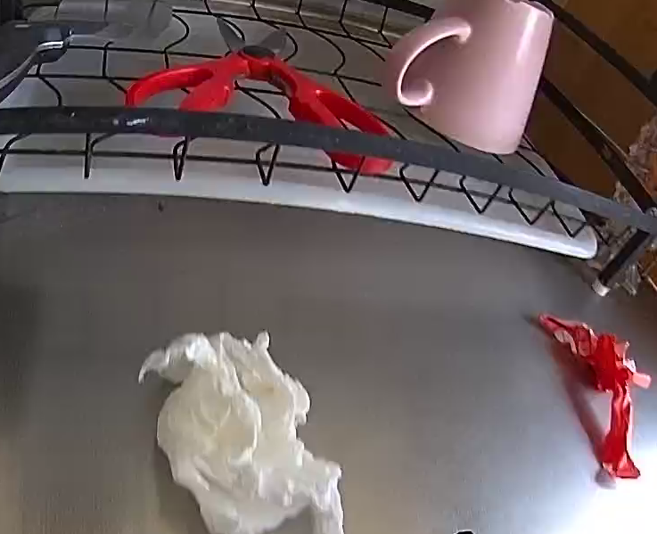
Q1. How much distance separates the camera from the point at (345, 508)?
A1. About 18.7 centimetres

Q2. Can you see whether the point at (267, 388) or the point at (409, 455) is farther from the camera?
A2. The point at (409, 455)

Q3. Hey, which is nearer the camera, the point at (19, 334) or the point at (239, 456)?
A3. The point at (239, 456)

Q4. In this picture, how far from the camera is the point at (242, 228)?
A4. About 27.2 centimetres

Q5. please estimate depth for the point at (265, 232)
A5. About 27.5 centimetres

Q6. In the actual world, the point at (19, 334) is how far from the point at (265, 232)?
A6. About 13.0 centimetres

